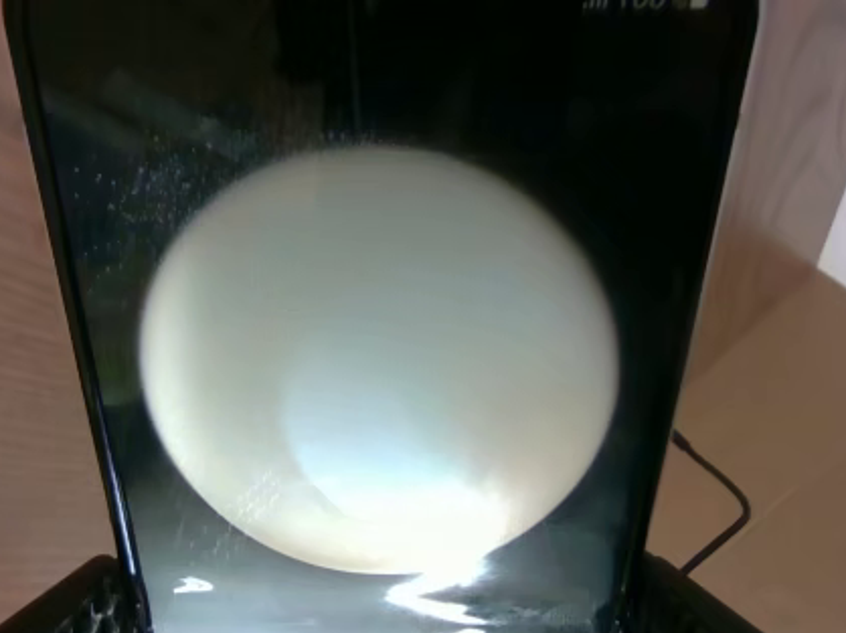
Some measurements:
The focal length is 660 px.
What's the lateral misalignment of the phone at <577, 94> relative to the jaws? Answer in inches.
0.8 inches right.
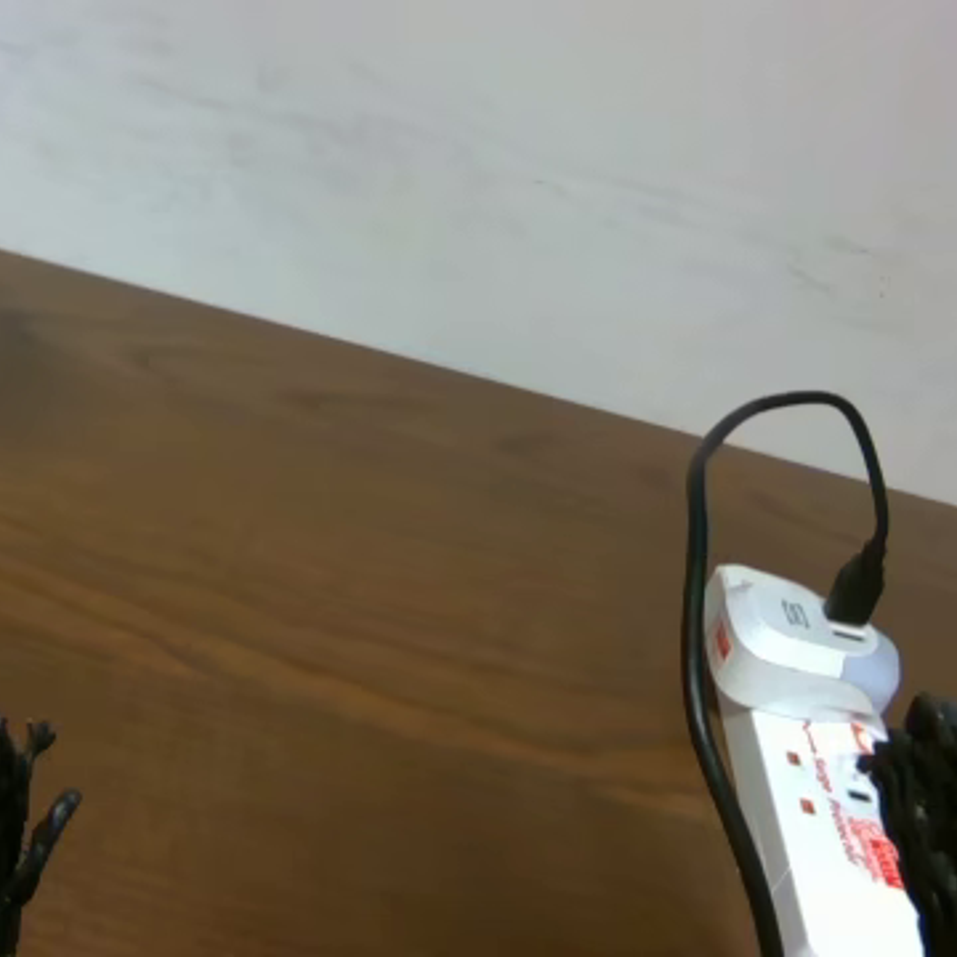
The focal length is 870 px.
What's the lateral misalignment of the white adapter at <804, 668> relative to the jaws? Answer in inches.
5.4 inches right.
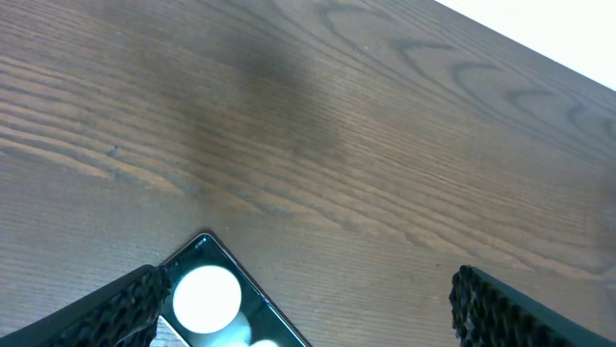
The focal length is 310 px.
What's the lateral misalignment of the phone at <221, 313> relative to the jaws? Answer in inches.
3.0 inches left.
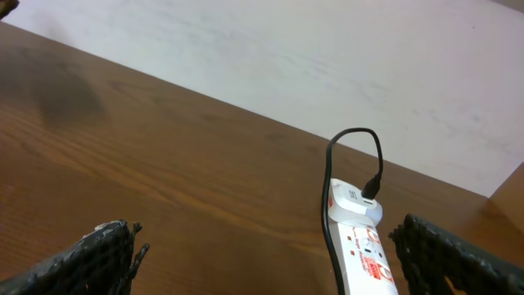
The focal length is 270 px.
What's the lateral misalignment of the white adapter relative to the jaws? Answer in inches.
4.7 inches right.
